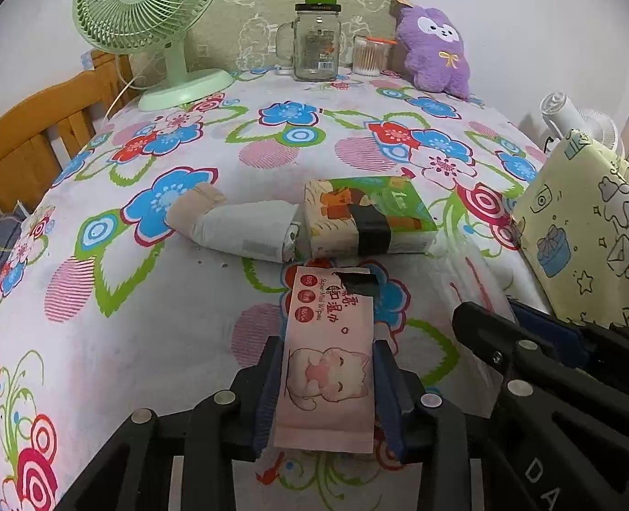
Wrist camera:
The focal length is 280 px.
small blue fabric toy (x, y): not in frame
green-and-cream tissue pack (x, y): (368, 219)
can see the purple plush toy: yes
the cotton-swab jar depth (mm): 424
